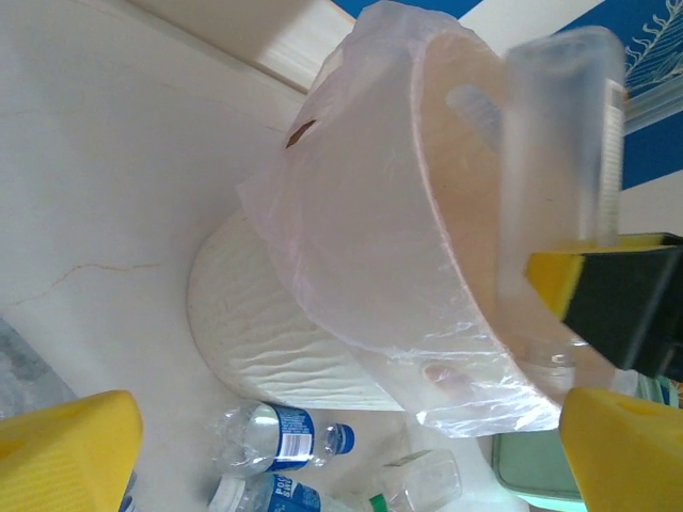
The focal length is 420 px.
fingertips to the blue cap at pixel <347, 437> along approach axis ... 245 mm
